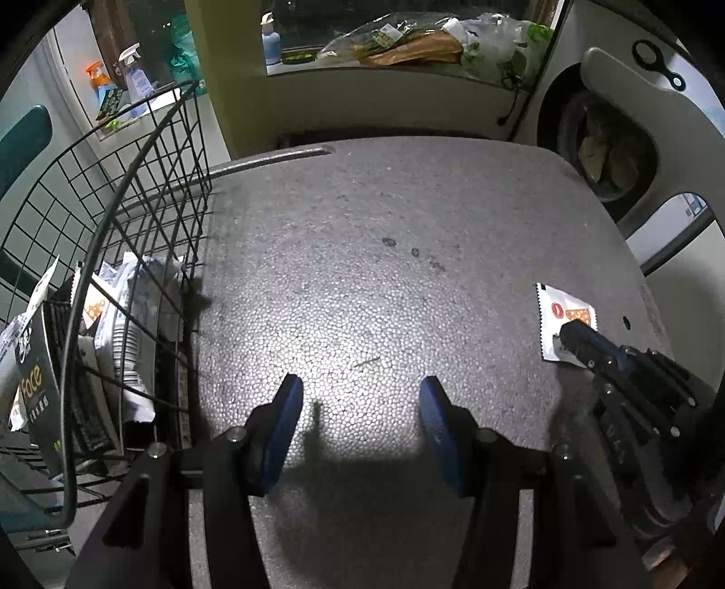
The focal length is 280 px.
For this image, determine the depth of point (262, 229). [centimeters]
~21.8 cm
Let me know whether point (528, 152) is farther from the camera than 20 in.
no
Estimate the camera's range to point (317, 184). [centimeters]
~24.1 cm
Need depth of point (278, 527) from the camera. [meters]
~0.128 m
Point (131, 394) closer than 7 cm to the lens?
no
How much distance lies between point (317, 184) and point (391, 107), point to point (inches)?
~25.7 in
